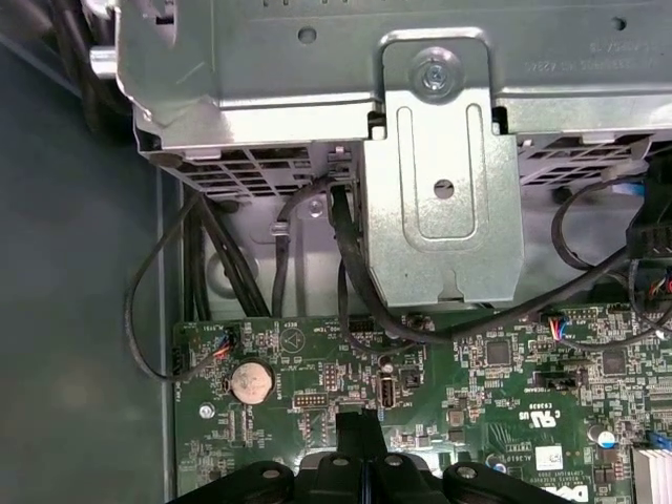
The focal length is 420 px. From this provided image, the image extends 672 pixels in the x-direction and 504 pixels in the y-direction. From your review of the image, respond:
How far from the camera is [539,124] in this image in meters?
0.132

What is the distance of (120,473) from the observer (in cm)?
15.9

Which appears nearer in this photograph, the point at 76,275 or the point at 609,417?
the point at 76,275

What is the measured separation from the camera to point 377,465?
0.346ft

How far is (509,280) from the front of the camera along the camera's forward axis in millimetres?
128

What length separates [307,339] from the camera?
0.209 m

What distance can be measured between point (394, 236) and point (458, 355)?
0.106 meters

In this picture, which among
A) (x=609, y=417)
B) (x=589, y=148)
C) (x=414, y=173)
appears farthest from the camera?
(x=609, y=417)

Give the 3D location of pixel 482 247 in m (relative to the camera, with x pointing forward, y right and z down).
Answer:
(0.128, 0.046, -0.003)

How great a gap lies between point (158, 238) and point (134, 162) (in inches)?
1.48

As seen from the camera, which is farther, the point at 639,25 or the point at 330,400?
the point at 330,400

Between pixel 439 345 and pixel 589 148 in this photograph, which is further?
pixel 439 345

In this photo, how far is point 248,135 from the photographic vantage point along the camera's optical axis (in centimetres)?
13.3

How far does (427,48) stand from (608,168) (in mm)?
110

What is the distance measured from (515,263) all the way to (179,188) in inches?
6.49

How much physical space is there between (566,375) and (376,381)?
3.73 inches

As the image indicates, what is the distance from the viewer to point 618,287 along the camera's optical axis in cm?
21.6

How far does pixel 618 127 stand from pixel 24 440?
0.656 feet

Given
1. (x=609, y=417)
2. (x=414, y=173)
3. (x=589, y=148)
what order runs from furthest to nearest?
(x=609, y=417), (x=589, y=148), (x=414, y=173)

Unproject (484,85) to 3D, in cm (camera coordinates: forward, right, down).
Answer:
(13.1, 4.8, -5.4)

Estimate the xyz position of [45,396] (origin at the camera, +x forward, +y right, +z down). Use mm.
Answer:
(121, -85, 41)

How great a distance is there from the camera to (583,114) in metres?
0.133

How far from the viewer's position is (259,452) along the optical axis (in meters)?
0.205
